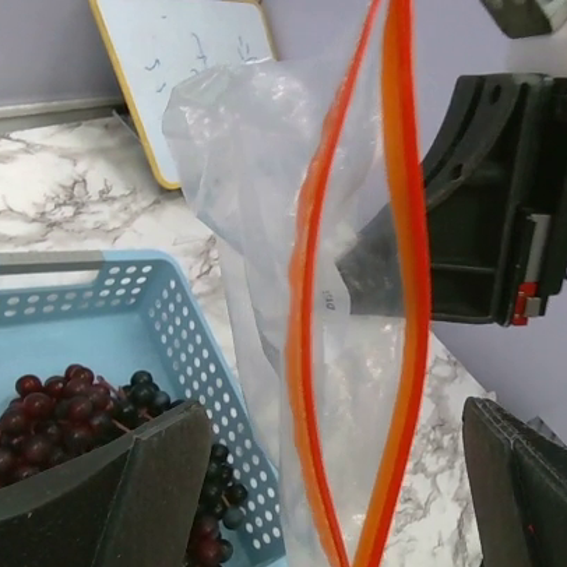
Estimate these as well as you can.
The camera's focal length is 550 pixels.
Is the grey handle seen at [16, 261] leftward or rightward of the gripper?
The answer is left.
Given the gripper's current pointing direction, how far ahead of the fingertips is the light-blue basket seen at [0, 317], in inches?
That'd be 8.6 in.
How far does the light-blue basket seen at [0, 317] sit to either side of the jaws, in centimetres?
Just about 28.4 cm to the left.
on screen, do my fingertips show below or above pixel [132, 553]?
The fingertips appear above pixel [132, 553] in the photo.
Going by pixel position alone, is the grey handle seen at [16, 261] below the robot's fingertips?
No.
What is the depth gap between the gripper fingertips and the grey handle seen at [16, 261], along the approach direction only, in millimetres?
Approx. 225 mm.
